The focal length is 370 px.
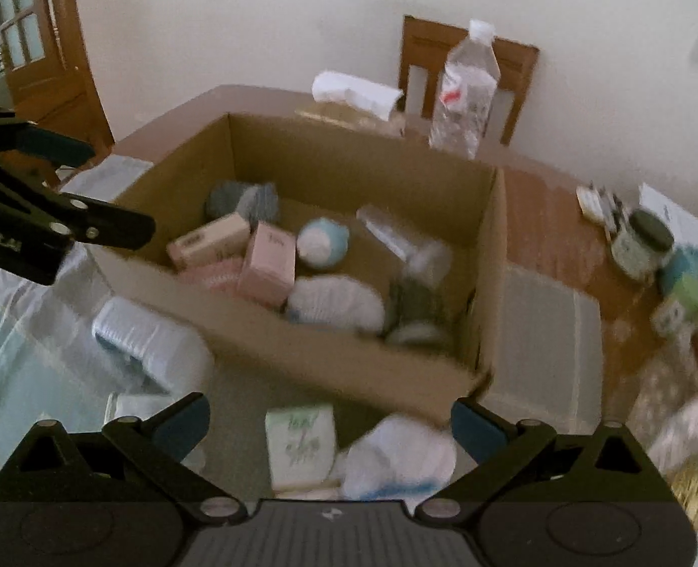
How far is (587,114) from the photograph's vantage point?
84.4cm

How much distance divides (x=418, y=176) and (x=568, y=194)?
32.0 cm

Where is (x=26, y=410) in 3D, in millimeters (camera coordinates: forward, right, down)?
(228, -289, 107)

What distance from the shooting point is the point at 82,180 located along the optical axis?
0.45 meters

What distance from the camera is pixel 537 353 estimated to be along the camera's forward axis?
0.995 ft

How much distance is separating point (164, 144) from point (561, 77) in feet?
3.29

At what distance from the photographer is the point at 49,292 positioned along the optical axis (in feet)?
1.00

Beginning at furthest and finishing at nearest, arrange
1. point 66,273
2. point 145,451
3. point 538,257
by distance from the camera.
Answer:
point 538,257
point 66,273
point 145,451

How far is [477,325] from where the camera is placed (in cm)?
23.5

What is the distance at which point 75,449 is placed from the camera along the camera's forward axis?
6.0cm

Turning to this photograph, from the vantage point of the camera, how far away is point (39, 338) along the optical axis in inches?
10.84

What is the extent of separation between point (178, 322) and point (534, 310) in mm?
314

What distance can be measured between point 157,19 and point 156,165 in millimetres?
1459

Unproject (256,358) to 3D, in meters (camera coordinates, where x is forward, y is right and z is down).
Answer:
(0.240, -0.061, 0.050)

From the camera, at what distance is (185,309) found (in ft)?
0.72

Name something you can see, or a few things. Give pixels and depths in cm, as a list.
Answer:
- white-green packet (300, 442): 22.5 cm
- white roll (143, 339): 22.1 cm

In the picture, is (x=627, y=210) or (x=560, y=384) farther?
(x=627, y=210)

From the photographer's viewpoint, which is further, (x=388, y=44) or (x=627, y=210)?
(x=388, y=44)
